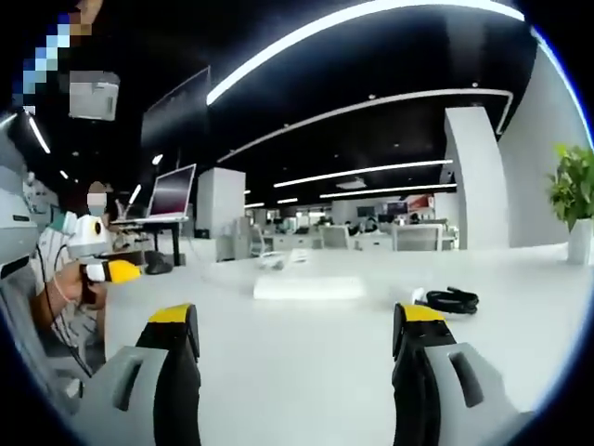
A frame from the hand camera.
Find the distance between the flat white bar at (309, 287) and the camera. Measure in m. A rough figure will do. around 0.4 meters
Please compute the straight-line distance between the flat white bar at (309, 287) and point (214, 111). Measure in m. A rough figure will do. around 3.9 meters
how far away is point (420, 161) from the camera in this shot
Measure in m. A rough figure will do. around 4.3 meters
How far would I have to move to get from point (394, 147) to point (420, 161) in a straight line in m? A rough figure will do. around 1.0 meters
What's the distance from my viewpoint to point (452, 156) in m? A rough figure will do. around 2.6 meters
Please estimate how far point (217, 219) lies from point (192, 205). Measure in m. A rough figure will do. around 1.6 meters
